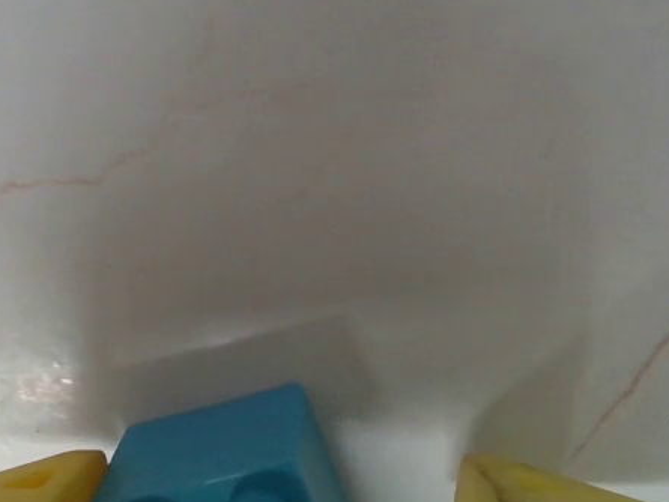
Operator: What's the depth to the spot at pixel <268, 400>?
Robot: ~3.6 in
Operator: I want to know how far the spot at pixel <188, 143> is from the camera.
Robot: ~3.2 in
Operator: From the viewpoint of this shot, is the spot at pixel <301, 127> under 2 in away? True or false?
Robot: false
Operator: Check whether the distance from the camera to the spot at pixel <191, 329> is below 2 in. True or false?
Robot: false
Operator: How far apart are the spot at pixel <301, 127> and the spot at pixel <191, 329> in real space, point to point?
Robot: ~1.4 in
